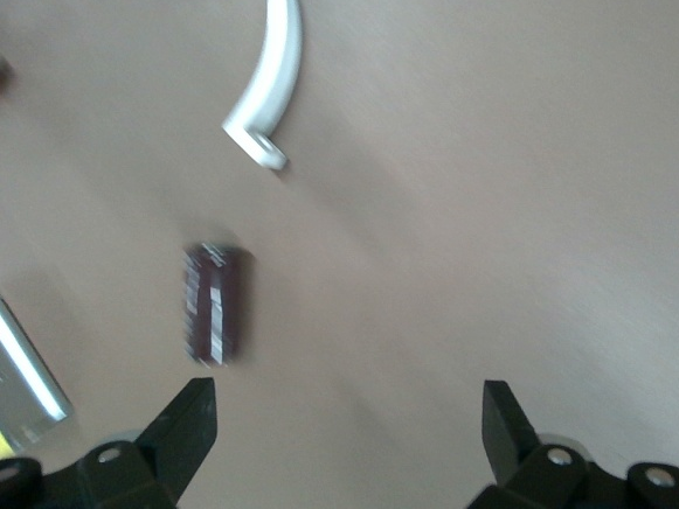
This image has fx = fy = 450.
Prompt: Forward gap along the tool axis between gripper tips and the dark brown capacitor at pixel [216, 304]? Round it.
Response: 0.08 metres

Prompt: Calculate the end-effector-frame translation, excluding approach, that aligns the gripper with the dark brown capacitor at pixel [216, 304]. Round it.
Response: 0.08 metres to the left; 0.02 metres up

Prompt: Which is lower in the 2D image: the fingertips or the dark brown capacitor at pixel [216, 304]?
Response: the fingertips

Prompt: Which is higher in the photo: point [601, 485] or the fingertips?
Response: the fingertips

